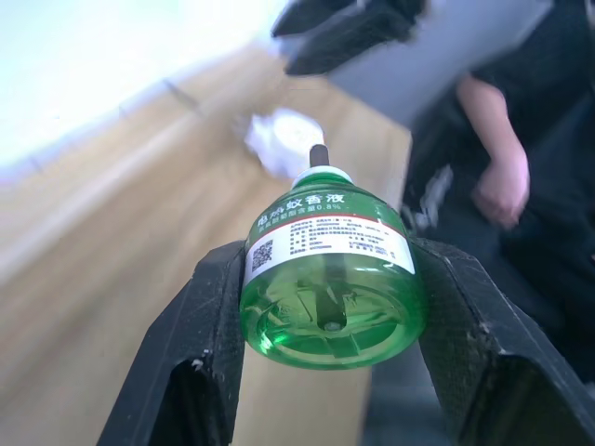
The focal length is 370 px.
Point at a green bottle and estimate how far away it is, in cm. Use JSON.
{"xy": [333, 299], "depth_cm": 7.4}
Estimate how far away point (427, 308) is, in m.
0.08
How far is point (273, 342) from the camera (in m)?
0.09
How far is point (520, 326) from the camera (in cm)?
6.0
